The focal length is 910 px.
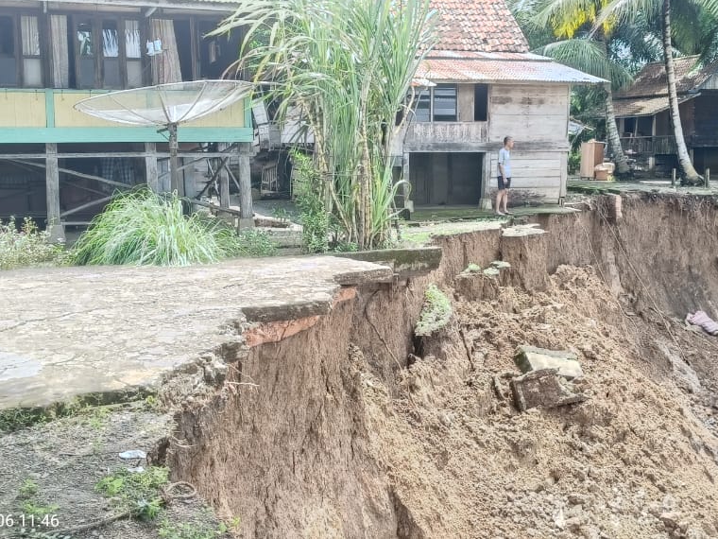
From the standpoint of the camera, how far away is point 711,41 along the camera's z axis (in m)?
22.6

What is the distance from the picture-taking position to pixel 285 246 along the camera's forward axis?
33.2 ft

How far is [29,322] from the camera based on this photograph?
5920mm

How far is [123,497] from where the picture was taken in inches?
140

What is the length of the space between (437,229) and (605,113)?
14049mm

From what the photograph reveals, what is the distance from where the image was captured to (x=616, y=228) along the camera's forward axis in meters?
16.5

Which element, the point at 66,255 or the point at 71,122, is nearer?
the point at 66,255

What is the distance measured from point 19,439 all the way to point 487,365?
672cm

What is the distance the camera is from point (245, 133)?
1410 centimetres

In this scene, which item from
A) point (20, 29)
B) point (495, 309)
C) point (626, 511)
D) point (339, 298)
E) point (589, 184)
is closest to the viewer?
point (339, 298)

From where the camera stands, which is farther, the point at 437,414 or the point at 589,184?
the point at 589,184

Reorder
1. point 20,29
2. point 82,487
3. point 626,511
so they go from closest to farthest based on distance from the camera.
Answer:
1. point 82,487
2. point 626,511
3. point 20,29

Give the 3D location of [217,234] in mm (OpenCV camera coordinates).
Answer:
(-1551, -391, 10182)

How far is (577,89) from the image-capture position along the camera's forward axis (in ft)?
94.4

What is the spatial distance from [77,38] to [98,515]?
11747 mm

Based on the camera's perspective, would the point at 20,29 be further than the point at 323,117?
Yes

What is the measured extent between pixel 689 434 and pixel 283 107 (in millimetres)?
6369

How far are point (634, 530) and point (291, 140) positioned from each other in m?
5.24

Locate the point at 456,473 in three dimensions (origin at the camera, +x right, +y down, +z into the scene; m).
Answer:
(0.91, 1.89, 8.43)

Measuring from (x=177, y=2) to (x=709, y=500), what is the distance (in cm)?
962

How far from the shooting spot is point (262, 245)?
956cm

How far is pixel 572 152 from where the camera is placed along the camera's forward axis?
28.7 m

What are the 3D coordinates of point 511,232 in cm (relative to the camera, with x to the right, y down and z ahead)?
(221, -54, 1303)
